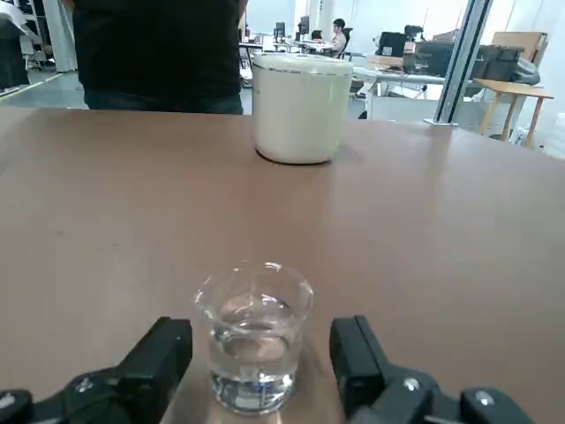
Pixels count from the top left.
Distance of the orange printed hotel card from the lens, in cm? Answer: not visible
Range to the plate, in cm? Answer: not in frame
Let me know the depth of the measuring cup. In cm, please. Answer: 14.5 cm
